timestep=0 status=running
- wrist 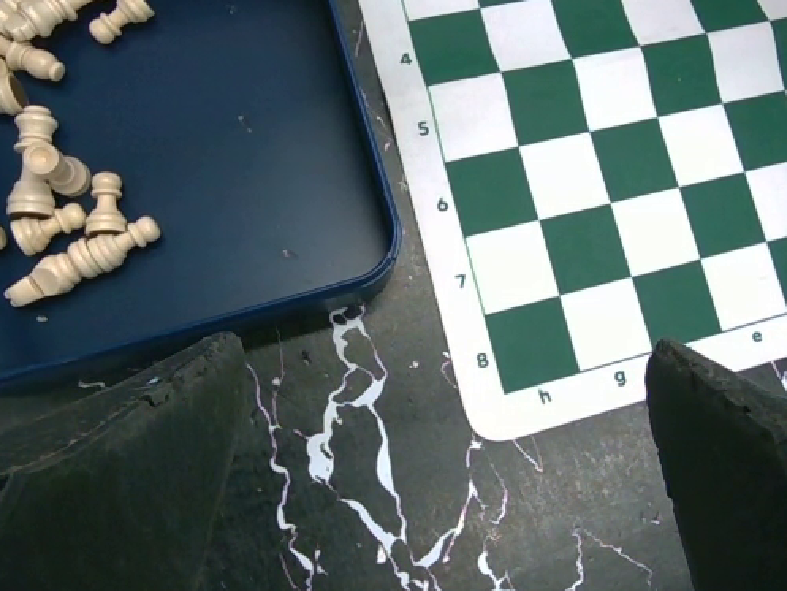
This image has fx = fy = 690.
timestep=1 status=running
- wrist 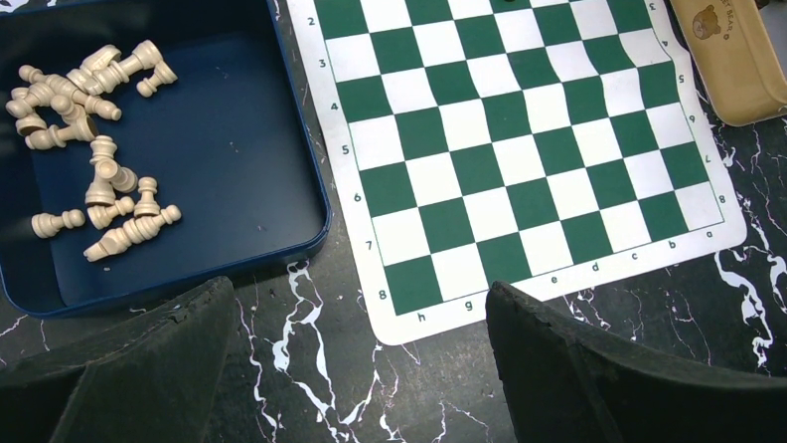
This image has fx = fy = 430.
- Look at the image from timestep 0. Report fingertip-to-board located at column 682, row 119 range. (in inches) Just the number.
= 9.7
